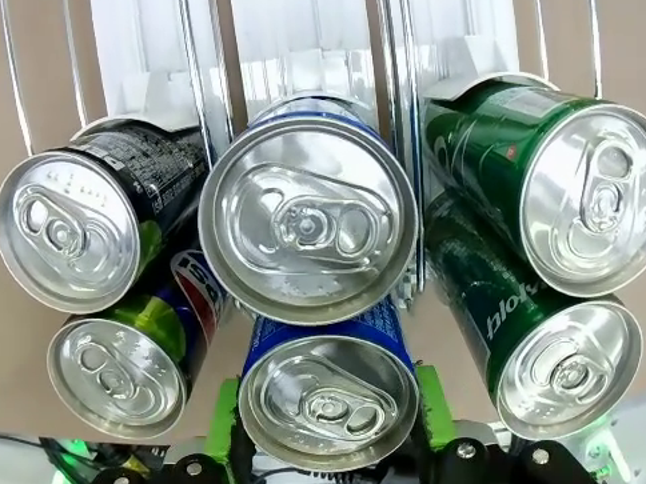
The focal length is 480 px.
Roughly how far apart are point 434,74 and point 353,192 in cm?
14.4

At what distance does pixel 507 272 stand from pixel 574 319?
32 mm

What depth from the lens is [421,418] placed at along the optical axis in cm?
12.4

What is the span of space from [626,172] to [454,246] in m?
0.098

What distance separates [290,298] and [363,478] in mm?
434

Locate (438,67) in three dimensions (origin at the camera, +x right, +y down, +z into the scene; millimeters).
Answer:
(57, -86, 223)

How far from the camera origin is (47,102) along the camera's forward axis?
232 millimetres

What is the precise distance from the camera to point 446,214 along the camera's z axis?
22.1 cm

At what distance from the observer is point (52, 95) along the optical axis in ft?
0.757

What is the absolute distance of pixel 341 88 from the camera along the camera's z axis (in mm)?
227

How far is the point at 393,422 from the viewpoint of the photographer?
0.399 feet

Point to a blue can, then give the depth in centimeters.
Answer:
(329,396), 12.0 centimeters

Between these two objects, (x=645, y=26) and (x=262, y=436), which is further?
(x=645, y=26)

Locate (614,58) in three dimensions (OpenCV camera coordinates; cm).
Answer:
(16.6, -10.4, 22.6)

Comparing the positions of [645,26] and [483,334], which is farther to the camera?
[645,26]

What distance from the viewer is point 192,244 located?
7.93 inches

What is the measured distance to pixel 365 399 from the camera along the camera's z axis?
12.0cm

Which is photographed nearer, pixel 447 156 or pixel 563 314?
pixel 563 314
